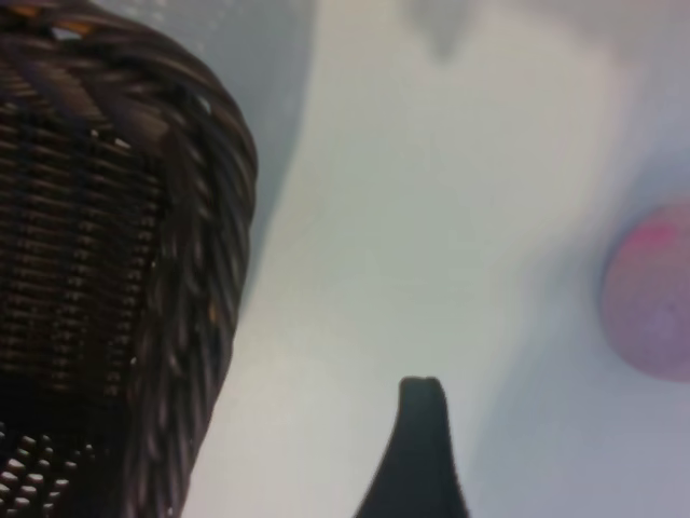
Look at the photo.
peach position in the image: (652, 303)
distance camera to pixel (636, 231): 278 mm
